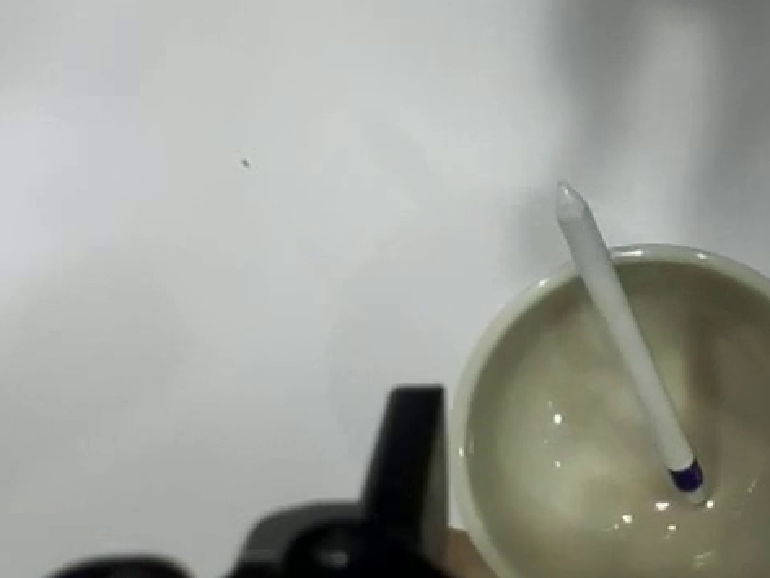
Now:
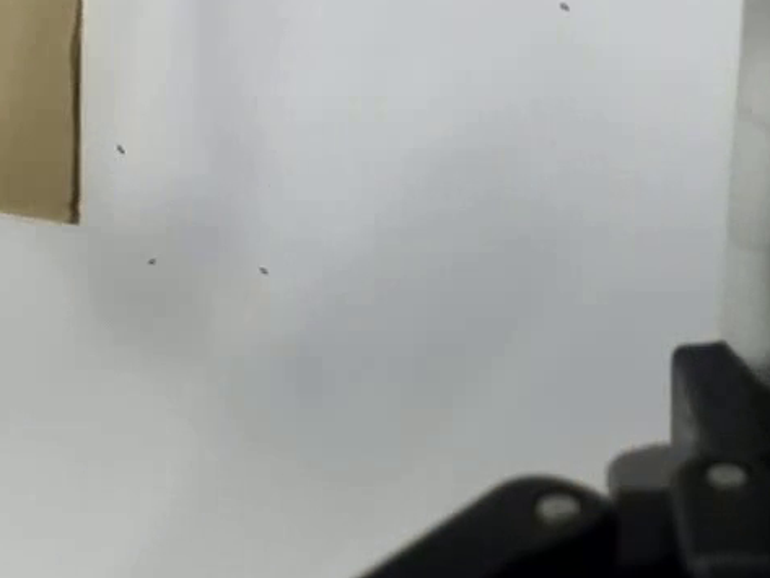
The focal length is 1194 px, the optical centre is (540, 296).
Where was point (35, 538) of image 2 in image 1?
out of view
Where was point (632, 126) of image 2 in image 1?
[269, 273]
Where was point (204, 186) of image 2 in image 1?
out of view
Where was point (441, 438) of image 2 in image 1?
[30, 486]
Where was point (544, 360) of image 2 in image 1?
[141, 441]
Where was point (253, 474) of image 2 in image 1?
out of view
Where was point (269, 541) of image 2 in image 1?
out of view
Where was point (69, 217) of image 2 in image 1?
out of view
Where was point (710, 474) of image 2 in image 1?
on the gripper
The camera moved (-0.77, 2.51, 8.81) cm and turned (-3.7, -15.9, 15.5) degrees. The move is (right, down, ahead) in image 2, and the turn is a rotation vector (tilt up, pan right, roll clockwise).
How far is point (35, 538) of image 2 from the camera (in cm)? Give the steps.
In image 1: out of view, so can't triangulate
Depth ≈ 47.1 cm
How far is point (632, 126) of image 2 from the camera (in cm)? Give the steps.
In image 1: (269, 273)
Lens distortion: small
Without the rotation = (269, 273) rotated by (3.7, 15.9, -15.5) degrees = (594, 225)
Parallax in y = 225 − 126 = 99 px
Pixels from centre = 225 − 296 = -71 px
Depth = (focal length × move down − pixels from centre × move ahead) ÷ parallax = (1194 × 2.51 − (-71) × 8.81) ÷ 99 = (2996.94 − (-625.51)) ÷ 99 = 3622.45 ÷ 99 = 36.6 cm
